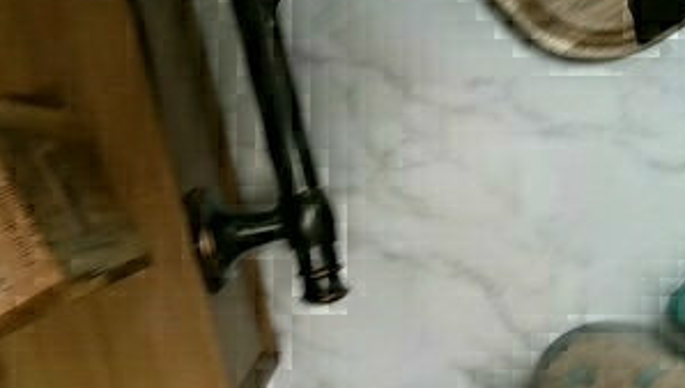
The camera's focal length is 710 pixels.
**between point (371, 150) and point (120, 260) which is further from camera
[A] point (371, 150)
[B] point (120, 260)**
[A]

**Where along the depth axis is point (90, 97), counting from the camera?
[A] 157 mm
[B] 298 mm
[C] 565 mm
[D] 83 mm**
[B]

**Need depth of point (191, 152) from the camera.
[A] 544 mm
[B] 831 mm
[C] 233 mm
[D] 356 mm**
[D]

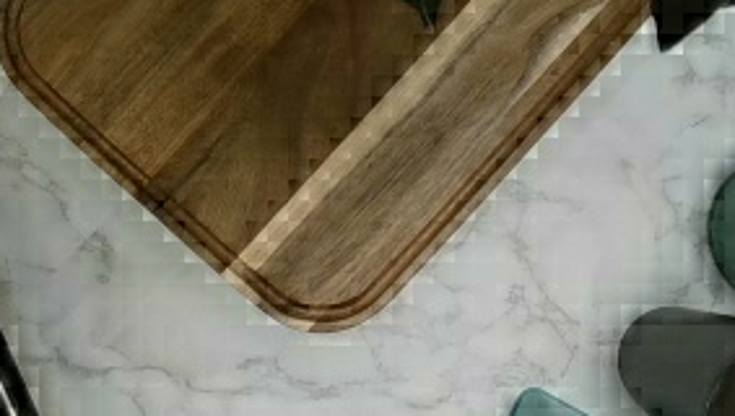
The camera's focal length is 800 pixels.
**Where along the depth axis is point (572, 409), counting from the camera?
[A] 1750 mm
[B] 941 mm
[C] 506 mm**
[C]

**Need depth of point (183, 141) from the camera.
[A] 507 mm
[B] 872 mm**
[A]

